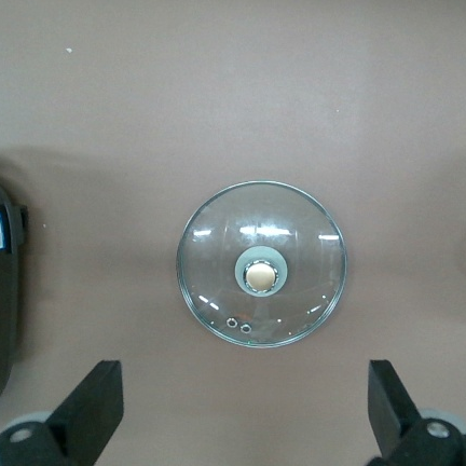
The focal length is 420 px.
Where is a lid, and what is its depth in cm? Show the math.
Position in the image: (261, 261)
Endpoints: (177, 264), (345, 264)
Span in pixels = 345 − 177 = 168 px
Real span ≈ 23.8 cm
Distance = focal length × real span / span in pixels = 420 × 23.8 / 168 = 59.5 cm
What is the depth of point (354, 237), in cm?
59.3
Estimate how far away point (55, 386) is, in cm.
61.1
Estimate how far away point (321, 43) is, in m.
0.566
